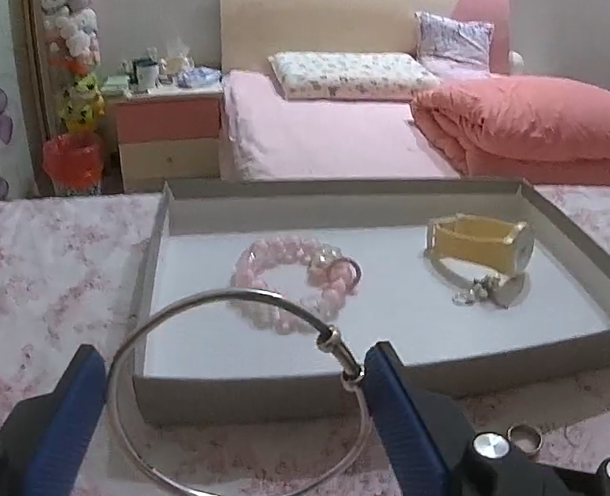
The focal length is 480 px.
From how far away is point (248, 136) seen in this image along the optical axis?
145.4cm

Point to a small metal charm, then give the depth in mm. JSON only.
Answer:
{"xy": [484, 291], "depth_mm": 322}

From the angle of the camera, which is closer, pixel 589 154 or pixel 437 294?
pixel 437 294

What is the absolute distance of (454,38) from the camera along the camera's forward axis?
6.793ft

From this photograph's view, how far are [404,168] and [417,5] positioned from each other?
1240mm

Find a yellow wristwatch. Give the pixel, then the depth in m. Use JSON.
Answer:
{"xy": [477, 244], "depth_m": 0.333}

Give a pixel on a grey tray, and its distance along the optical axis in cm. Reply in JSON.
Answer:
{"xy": [317, 395], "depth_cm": 21.8}

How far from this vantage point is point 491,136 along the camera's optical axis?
1165mm

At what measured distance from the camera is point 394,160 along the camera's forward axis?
1.352 metres

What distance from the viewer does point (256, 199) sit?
0.387 metres

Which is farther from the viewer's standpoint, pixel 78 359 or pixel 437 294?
pixel 437 294

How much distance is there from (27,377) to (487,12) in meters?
2.543

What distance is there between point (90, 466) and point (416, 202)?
32.4 cm

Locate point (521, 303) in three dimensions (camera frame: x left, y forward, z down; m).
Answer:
(-0.156, 0.319, 0.040)

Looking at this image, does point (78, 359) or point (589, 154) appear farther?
point (589, 154)

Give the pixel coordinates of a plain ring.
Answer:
(522,434)

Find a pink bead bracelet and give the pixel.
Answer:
(300, 283)

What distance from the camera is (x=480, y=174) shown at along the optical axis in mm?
1259

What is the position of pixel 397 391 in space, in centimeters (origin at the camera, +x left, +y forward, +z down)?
(-2.0, 9.9, 3.0)

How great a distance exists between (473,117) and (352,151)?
371 millimetres

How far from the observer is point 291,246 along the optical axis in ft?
1.145

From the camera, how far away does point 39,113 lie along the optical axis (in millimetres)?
1937

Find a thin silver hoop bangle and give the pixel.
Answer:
(238, 495)
